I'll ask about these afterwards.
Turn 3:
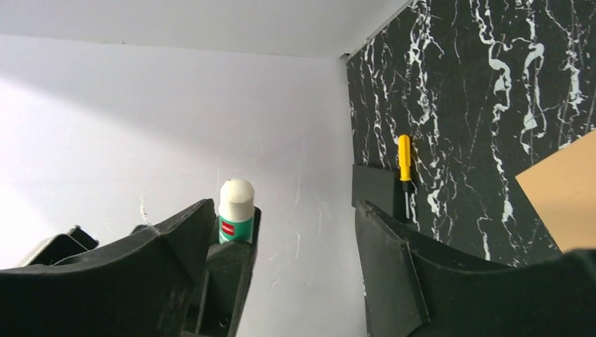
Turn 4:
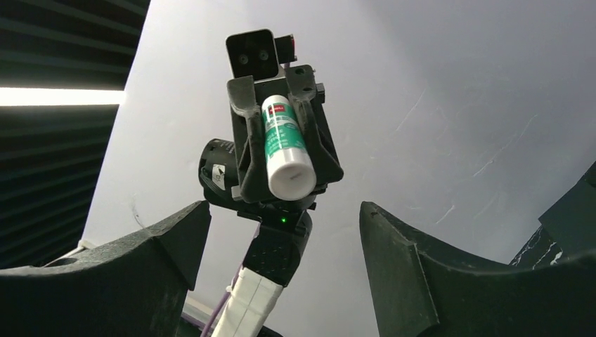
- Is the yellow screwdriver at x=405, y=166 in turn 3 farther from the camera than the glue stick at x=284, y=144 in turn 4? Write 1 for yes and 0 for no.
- 1
